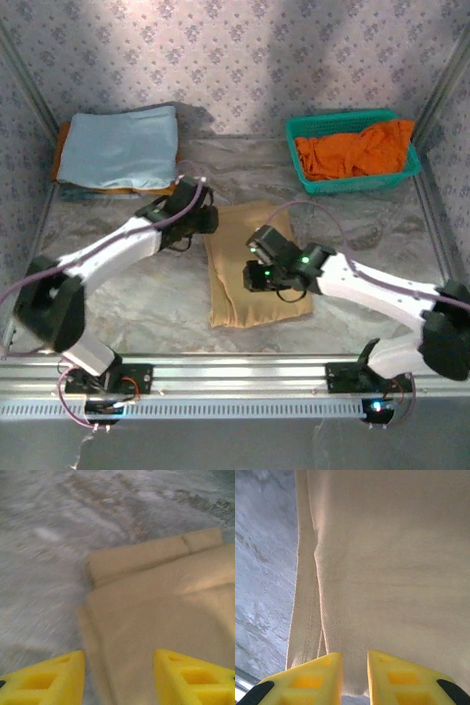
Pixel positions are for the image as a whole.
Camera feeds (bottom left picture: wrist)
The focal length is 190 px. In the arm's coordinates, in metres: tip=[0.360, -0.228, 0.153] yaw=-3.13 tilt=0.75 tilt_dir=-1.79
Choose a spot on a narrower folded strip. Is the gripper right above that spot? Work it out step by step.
Narrower folded strip: at (151, 558)
Spot straight below the gripper: (96, 651)
Gap right in the picture ≈ 0.062 m
Gap up in the picture ≈ 0.102 m
Picture right, in the arm's axes = (cos(yaw), sin(yaw)) = (cos(-3.13), sin(-3.13)) = (-1.000, -0.012)
Picture up, in the arm's axes = (-sin(yaw), cos(yaw)) = (0.012, -1.000)
Move = gap right × picture right + gap up × picture up = 0.062 × (-1.000, -0.012) + 0.102 × (0.012, -1.000) = (-0.061, -0.103) m
New position = tip + move = (0.360, -0.228) + (-0.061, -0.103) = (0.299, -0.331) m
Distance to move = √((-0.061)² + (-0.103)²) = 0.120 m
Lined up (within 0.02 m)? 0.120 ≥ 0.02, so no
